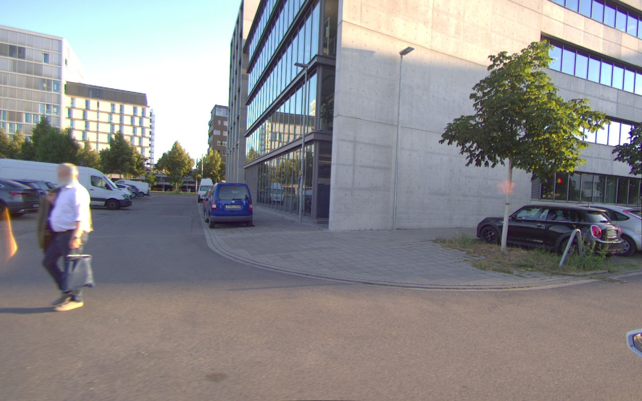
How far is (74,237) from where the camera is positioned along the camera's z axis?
4173mm

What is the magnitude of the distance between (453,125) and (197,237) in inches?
330

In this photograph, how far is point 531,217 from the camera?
980cm

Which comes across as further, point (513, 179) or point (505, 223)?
point (513, 179)

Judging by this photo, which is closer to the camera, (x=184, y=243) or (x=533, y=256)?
(x=533, y=256)

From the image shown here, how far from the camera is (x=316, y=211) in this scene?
61.7 feet

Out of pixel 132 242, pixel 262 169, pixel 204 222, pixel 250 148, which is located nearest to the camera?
pixel 132 242

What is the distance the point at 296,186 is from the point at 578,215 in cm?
1242

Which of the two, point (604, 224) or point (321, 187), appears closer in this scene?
point (604, 224)

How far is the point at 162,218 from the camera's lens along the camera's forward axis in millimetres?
15757

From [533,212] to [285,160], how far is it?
526 inches

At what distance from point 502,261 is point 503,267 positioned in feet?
2.24

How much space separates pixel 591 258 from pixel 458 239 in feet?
10.8

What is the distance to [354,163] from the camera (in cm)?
1305

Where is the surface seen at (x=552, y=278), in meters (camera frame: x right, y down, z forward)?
(4.52, 1.43, 6.51)

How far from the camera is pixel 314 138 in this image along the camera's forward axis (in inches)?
623

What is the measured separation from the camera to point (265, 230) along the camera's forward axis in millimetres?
11513

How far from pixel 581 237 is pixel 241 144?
1467 inches

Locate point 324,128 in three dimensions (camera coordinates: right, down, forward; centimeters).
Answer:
(5, -347, 1589)

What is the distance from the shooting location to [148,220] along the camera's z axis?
1452cm

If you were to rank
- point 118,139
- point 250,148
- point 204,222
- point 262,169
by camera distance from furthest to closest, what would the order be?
point 118,139
point 250,148
point 262,169
point 204,222

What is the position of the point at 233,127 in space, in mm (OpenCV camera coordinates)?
(-11929, -9719, 43830)

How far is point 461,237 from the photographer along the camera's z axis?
10.4m
